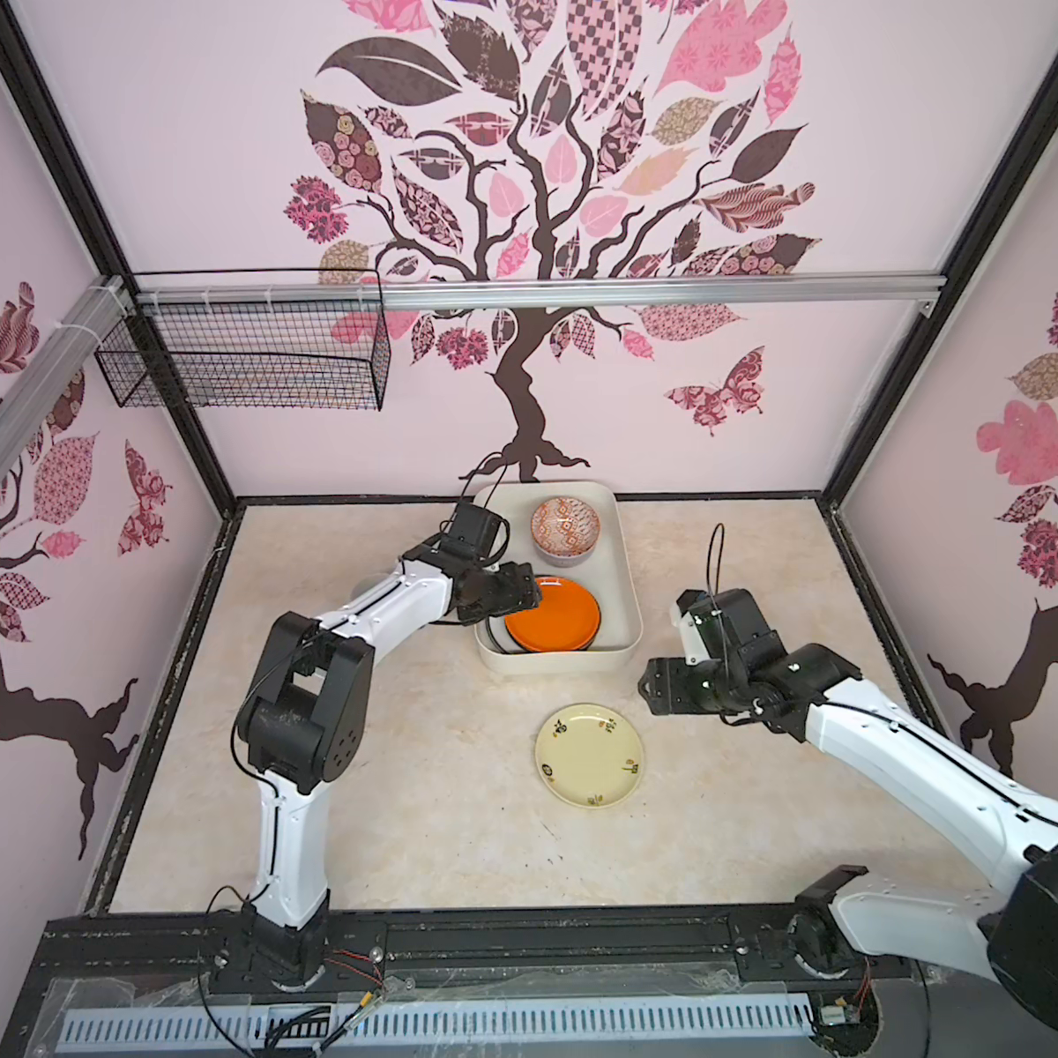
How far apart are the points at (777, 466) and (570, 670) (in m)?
0.620
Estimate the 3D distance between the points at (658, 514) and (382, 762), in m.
0.672
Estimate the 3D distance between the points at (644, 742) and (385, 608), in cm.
49.6
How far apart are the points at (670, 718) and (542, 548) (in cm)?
33.5
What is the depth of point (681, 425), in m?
1.171
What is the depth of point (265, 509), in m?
1.234
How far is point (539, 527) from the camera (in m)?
1.111
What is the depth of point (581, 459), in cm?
122.4
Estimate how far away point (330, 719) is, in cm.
53.0
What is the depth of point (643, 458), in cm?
123.0
